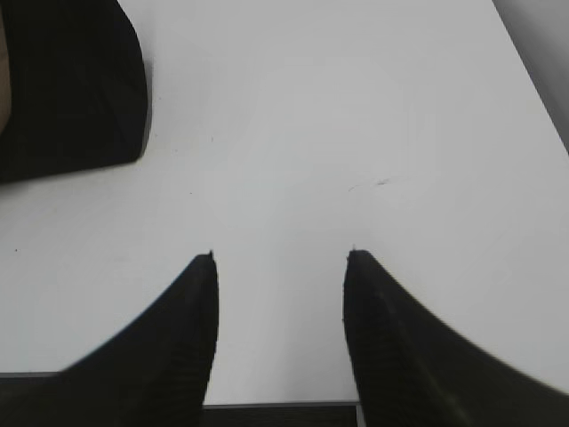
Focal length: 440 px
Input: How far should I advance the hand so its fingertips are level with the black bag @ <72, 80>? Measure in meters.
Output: 0.255 m
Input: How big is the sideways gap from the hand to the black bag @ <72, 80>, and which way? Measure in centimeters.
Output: 15.9 cm left
